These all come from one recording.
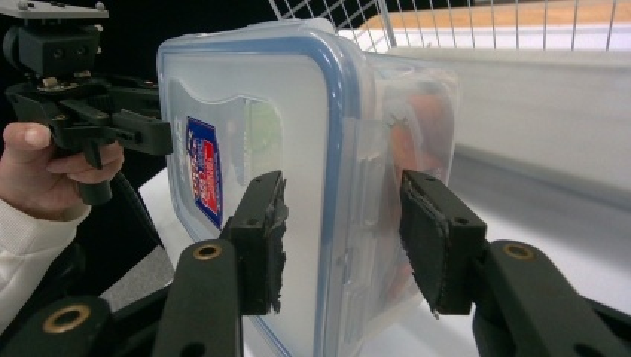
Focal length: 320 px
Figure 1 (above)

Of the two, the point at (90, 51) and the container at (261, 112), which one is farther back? The point at (90, 51), by depth.
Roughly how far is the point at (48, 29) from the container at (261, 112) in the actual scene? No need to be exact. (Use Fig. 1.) Somewhere around 217 mm.
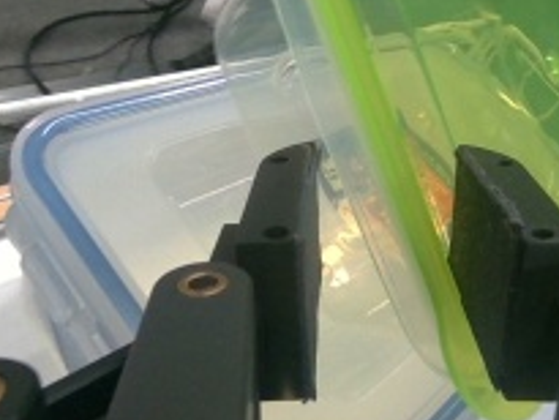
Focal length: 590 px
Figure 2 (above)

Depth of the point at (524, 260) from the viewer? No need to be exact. 74 mm.
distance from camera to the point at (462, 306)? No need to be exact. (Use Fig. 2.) Its depth is about 97 mm.
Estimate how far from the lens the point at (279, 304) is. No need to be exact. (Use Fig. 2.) 80 mm, roughly.
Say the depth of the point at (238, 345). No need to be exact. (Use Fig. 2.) 63 mm.
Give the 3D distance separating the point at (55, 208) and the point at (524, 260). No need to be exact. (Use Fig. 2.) 108 mm
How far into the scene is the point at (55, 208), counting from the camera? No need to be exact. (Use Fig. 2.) 142 mm.
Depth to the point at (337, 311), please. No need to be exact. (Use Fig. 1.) Roughly 94 mm.
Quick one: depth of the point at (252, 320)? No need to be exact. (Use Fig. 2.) Roughly 69 mm.
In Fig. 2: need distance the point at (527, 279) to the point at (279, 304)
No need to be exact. Around 33 mm.
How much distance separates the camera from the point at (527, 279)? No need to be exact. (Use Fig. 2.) Its depth is about 74 mm.
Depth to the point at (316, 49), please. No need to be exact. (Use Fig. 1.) Approximately 87 mm.
